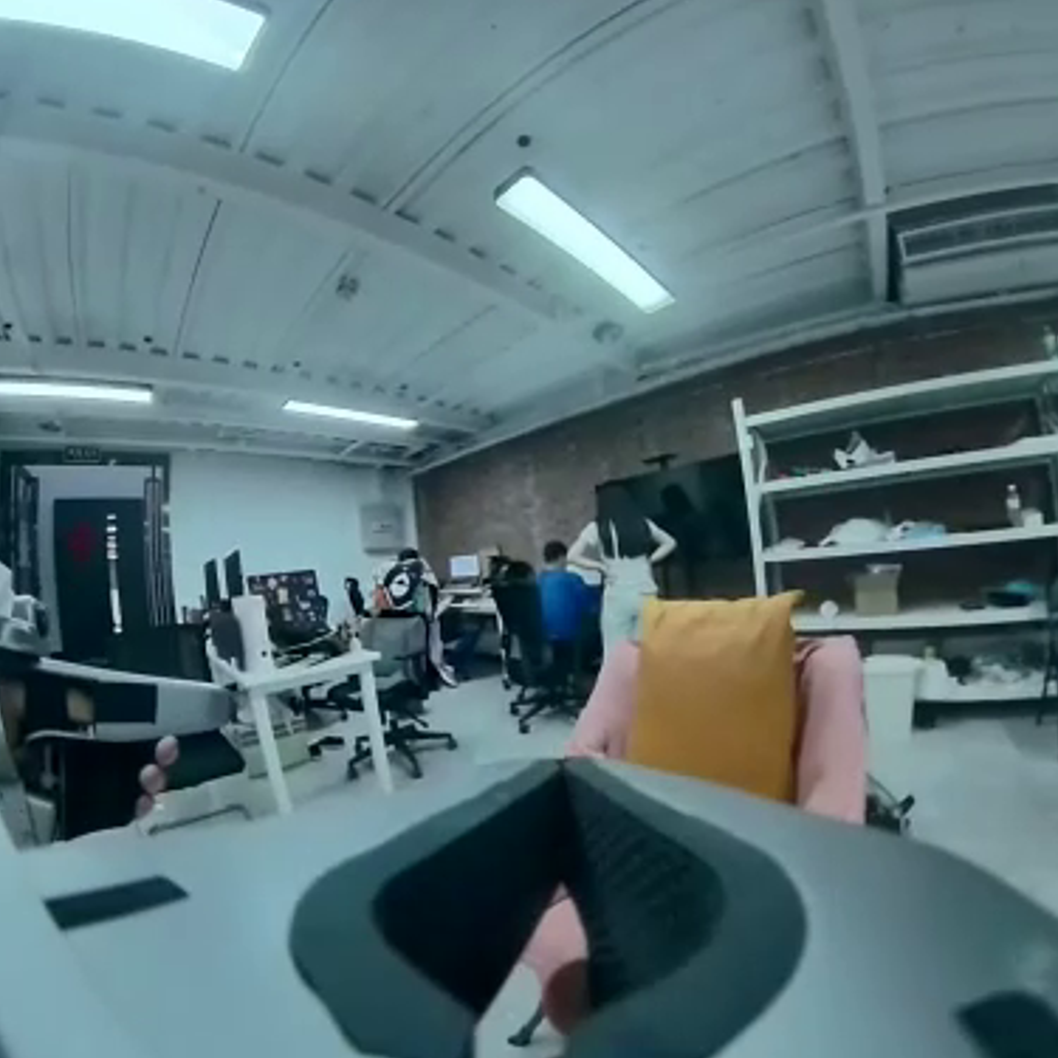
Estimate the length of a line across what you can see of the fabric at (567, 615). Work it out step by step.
True span ~ 47.3 cm
Edge pixels: (567, 571), (567, 641)
Span in the image = 641 - 571 = 70 px
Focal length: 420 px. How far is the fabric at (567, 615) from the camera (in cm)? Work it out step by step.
Depth = focal length * true span / span in the image = 420 * 47.3 / 70 = 283.8 cm
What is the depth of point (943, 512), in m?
2.23
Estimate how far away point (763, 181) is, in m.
1.64
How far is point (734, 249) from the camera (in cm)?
212.6
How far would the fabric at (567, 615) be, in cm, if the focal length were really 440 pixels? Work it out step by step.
Depth = focal length * true span / span in the image = 440 * 47.3 / 70 = 297.3 cm
